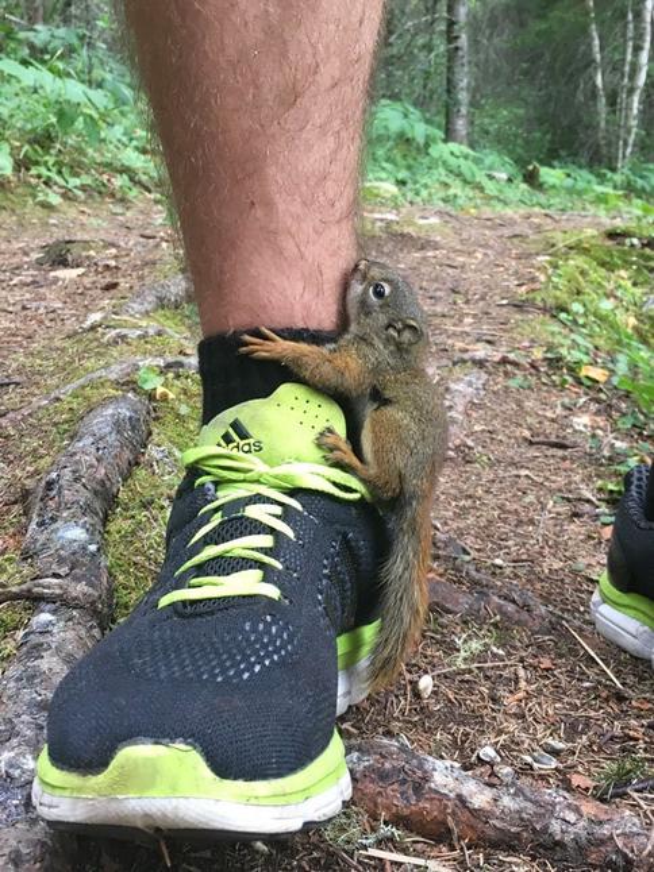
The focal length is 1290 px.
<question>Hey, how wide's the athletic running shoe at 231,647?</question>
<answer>10.1 cm.</answer>
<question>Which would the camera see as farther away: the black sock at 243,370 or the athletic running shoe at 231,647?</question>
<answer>The black sock.</answer>
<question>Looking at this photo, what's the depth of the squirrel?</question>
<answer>68.9 cm.</answer>
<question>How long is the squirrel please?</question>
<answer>22.4 cm.</answer>
